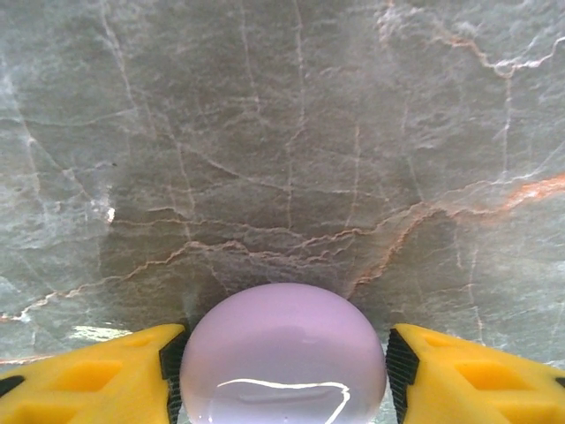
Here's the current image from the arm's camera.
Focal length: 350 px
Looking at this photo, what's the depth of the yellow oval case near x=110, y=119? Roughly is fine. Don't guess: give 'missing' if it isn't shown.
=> missing
